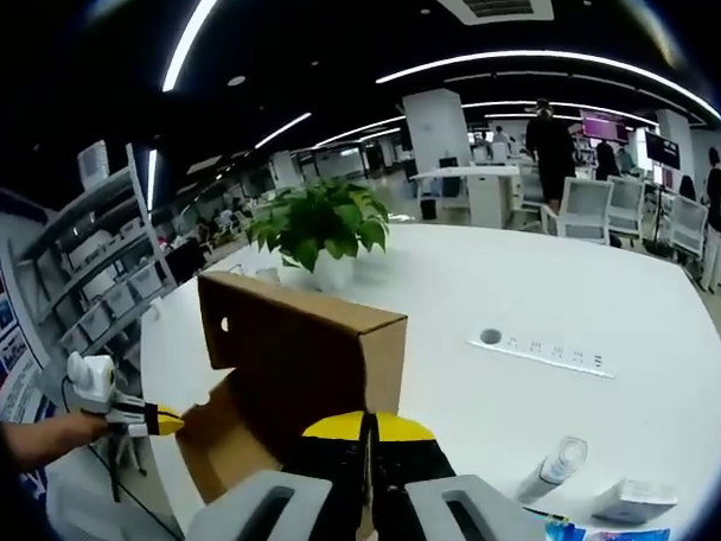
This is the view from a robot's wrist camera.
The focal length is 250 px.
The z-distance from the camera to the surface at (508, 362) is 329 millimetres.
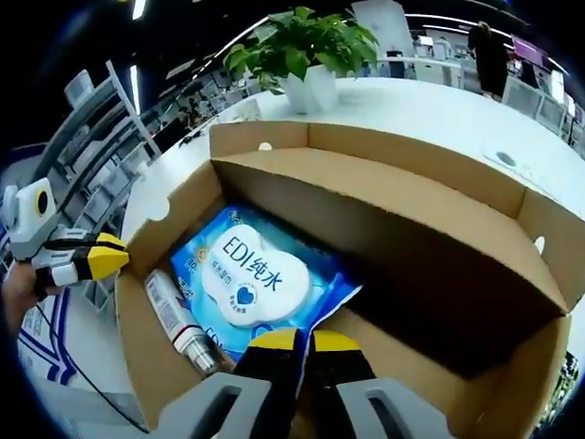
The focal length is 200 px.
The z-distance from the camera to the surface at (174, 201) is 174 millimetres.
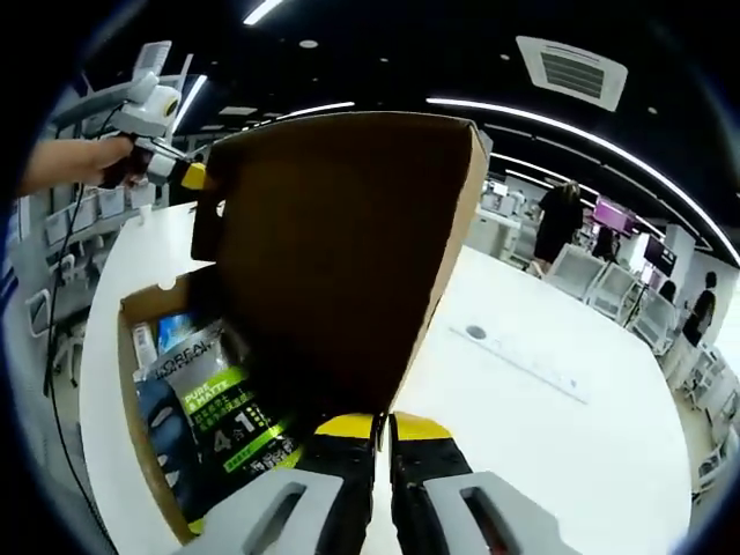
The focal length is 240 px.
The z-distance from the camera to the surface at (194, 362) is 155 millimetres.
